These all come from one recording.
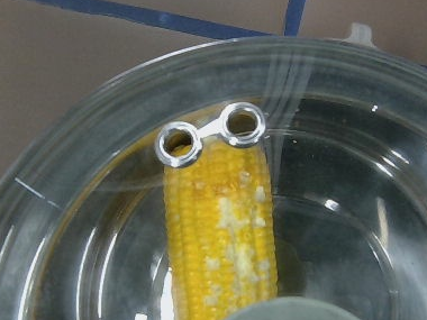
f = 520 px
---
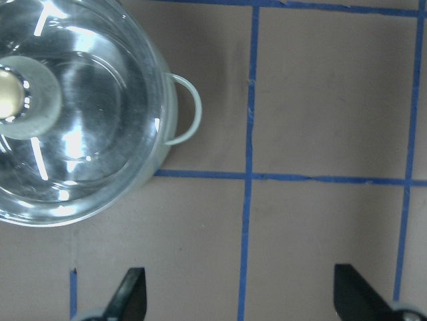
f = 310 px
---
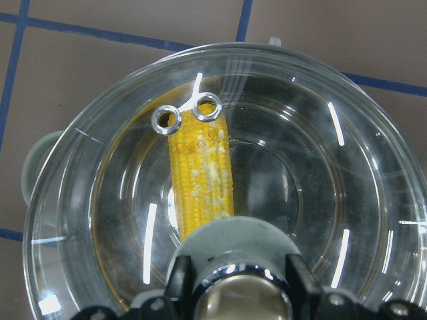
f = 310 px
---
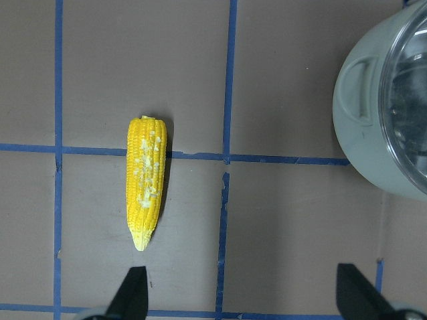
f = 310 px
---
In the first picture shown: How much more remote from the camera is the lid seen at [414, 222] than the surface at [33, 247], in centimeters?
5.5
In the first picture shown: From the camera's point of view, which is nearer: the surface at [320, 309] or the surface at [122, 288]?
surface at [320, 309]
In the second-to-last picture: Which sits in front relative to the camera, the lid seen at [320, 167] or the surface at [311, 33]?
lid seen at [320, 167]
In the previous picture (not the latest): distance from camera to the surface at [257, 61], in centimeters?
20.7
